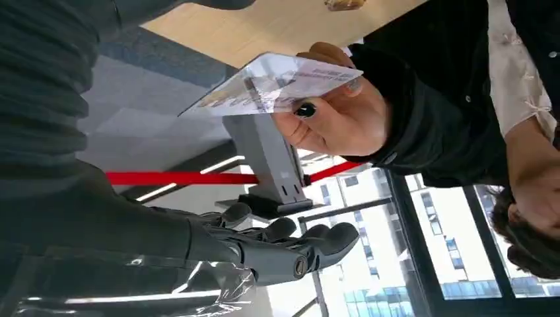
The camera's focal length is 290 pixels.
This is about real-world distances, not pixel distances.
Between the spot at pixel (109, 168) and the spot at pixel (240, 189), the distance is 5.2 ft.
From where the picture was taken, the spot at pixel (109, 168) is about 11.1 ft away.
The spot at pixel (240, 189) is at a depth of 11.2 ft.
